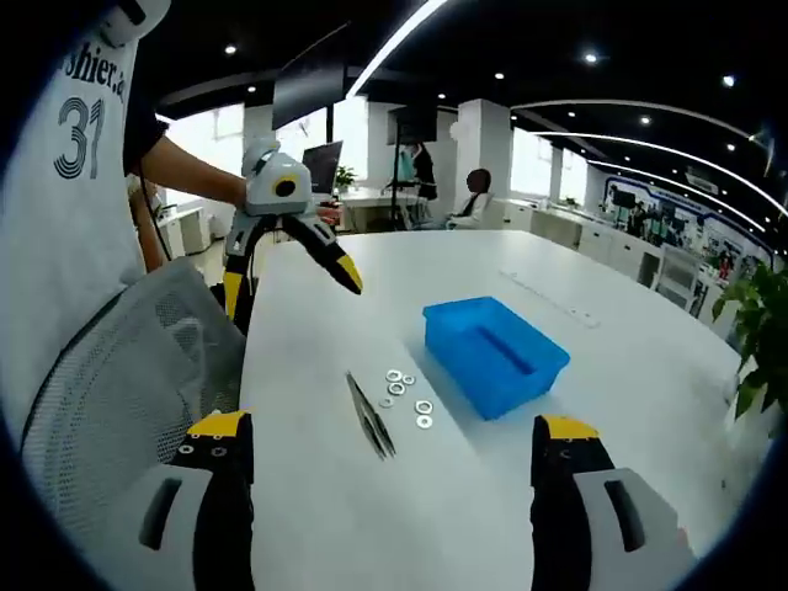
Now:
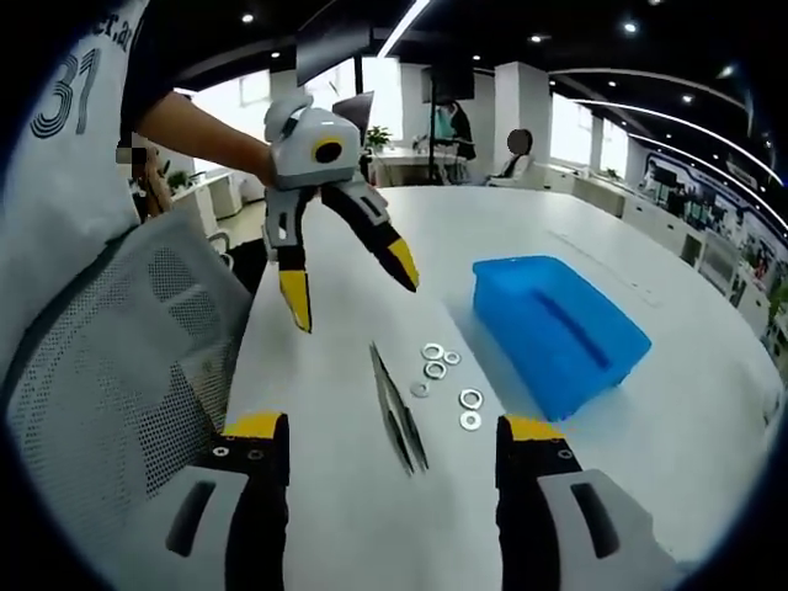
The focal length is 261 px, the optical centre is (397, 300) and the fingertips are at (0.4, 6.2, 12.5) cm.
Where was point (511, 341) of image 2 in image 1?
[454, 365]
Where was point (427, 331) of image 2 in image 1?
[389, 362]
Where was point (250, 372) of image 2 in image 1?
[244, 396]
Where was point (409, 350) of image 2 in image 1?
[375, 375]
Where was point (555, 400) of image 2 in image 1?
[490, 406]
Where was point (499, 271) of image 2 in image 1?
[445, 313]
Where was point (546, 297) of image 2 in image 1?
[487, 330]
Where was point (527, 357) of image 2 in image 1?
[466, 376]
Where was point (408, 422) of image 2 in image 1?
[378, 424]
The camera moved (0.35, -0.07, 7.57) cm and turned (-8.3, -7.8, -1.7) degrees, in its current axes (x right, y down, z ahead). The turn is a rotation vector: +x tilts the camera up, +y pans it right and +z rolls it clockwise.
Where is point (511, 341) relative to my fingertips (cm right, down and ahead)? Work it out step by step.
Match in image 1: (454, 365)
Lens distortion: too large to triangulate
Depth by eye ≈ 20.9 cm
Right of the camera ≈ 9.9 cm
Down from the camera ≈ 3.6 cm
From the fingertips = (right, down, depth) - fingertips = (9.9, 3.6, 20.9) - (0.4, 6.2, 12.5) = (9.5, -2.6, 8.4) cm
Is that point where the fingertips would close? no
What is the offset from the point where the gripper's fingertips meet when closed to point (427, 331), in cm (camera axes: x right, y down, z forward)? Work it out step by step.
Match in image 1: (389, 362)
Lens distortion: small
With the camera's turn undone = (389, 362) rotated by (8.3, 7.8, 1.7) degrees = (423, 324)
Shift in y = 324 - 331 = -7 px, too small to triangulate
Depth by eye ≈ 25.1 cm
Right of the camera = (x - centre x) * depth / focal length = (427 - 397) * 25.1 / 261 = 2.9 cm
Down from the camera = (y - centre y) * depth / focal length = (331 - 300) * 25.1 / 261 = 3.0 cm
From the fingertips = (right, down, depth) - fingertips = (2.9, 3.0, 25.1) - (0.4, 6.2, 12.5) = (2.5, -3.2, 12.6) cm
Is that point where the fingertips would close? no
